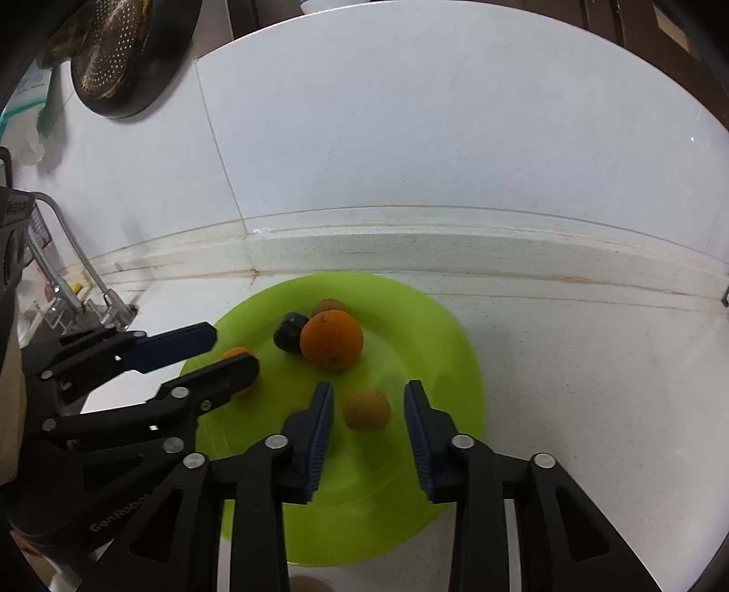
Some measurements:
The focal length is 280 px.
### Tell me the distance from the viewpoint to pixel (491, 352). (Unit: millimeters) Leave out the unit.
191

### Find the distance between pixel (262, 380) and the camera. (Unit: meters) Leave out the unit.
0.191

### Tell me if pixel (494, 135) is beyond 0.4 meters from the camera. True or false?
false

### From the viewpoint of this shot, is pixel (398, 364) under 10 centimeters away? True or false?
false

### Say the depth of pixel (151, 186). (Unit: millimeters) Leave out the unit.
237

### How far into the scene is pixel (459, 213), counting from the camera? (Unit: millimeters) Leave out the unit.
225

